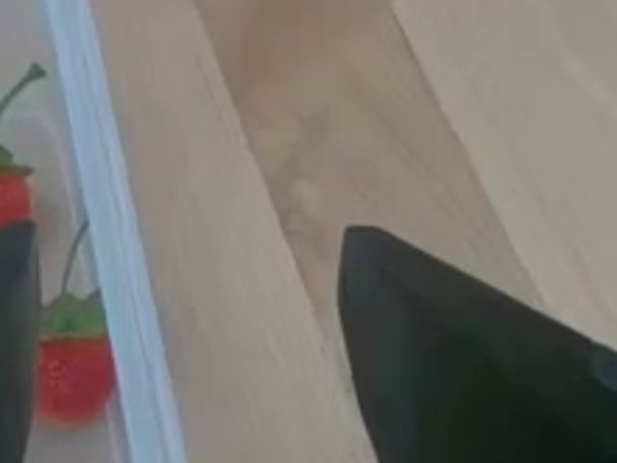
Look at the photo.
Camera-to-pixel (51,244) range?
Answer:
22.3 cm
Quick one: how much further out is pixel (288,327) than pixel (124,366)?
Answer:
7.0 cm
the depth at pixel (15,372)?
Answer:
8.7 cm
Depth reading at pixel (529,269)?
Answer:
21.9 cm
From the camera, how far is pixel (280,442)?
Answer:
20.9 cm
